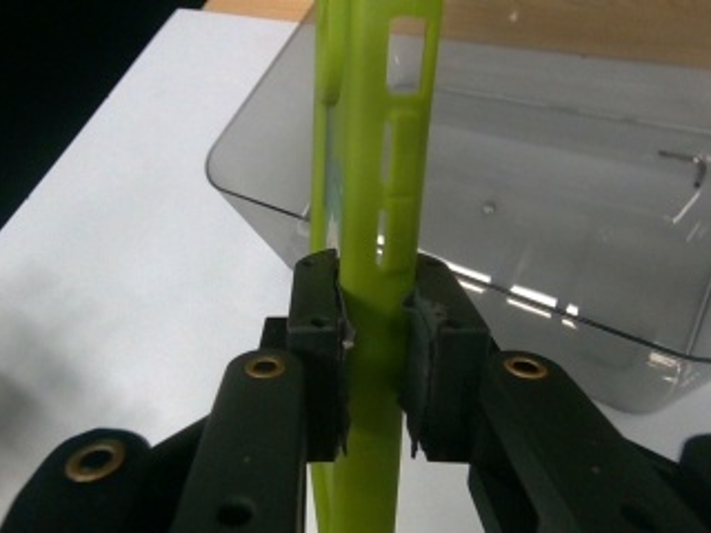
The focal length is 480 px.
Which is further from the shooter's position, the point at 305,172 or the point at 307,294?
the point at 305,172

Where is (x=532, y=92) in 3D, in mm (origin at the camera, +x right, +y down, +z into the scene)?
(115, -114, 323)

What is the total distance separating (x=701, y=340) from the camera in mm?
227

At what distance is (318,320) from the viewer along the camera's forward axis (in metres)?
0.079

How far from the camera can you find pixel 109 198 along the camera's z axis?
0.392m

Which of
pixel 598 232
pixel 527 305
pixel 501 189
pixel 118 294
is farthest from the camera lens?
pixel 118 294

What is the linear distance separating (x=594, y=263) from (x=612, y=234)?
0.064ft

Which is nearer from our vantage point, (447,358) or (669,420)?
(447,358)

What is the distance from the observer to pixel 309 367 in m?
0.077

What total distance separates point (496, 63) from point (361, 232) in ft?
0.997

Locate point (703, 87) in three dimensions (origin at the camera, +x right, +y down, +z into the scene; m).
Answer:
(0.200, -0.103, 0.293)

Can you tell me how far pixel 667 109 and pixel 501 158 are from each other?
0.095 metres

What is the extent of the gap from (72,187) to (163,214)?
0.381 ft

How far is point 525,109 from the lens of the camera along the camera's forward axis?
319mm

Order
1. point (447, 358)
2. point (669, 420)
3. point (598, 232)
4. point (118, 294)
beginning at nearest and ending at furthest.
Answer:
1. point (447, 358)
2. point (669, 420)
3. point (598, 232)
4. point (118, 294)

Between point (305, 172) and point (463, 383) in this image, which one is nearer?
point (463, 383)

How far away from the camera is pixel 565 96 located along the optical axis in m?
0.315

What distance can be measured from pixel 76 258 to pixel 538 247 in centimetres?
33.9

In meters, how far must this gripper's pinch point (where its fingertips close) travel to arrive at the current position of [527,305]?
0.086

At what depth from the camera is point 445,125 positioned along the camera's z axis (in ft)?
1.086

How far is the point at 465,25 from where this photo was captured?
36.2 cm

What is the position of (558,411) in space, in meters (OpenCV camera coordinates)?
(0.026, 0.019, 0.064)

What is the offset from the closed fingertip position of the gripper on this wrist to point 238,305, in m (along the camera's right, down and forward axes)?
(-0.077, 0.019, 0.199)

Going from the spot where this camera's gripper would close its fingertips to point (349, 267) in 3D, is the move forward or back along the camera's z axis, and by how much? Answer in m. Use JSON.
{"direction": "back", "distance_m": 0.025}

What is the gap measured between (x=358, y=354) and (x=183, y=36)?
0.482 metres

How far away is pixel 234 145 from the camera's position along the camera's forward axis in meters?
0.248

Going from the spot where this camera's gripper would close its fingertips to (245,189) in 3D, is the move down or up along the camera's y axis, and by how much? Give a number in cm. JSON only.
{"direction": "up", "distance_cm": 4.9}
